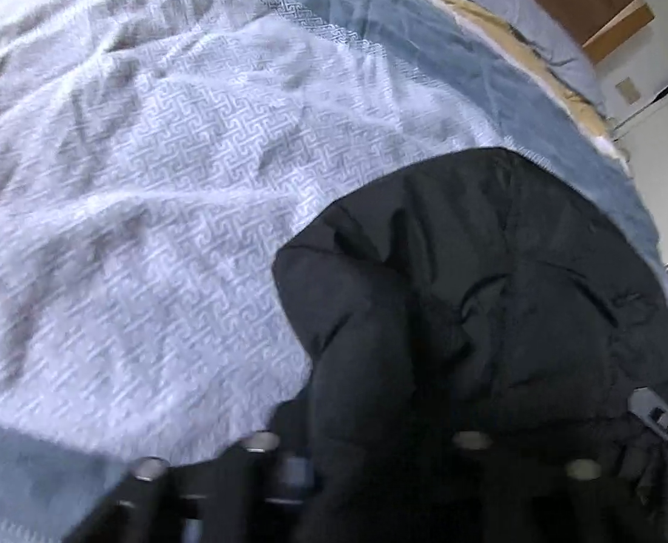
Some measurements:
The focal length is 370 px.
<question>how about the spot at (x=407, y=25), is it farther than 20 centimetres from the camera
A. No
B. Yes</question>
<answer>B</answer>
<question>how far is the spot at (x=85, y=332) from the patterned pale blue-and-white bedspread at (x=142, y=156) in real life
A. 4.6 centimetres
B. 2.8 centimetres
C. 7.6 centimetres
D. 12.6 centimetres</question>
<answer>C</answer>
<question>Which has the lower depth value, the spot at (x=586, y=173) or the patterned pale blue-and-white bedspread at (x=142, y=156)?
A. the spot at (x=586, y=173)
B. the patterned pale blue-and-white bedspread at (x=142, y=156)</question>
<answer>B</answer>
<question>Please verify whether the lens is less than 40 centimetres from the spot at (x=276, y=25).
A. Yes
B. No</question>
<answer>A</answer>
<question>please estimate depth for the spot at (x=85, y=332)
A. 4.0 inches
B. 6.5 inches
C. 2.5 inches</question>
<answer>A</answer>
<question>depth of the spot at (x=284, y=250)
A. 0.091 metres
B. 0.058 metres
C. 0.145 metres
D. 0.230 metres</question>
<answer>C</answer>
